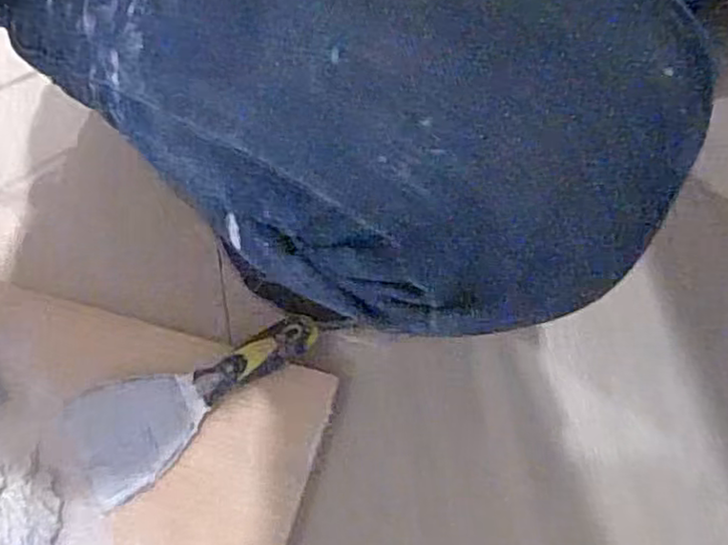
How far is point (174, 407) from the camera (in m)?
0.50
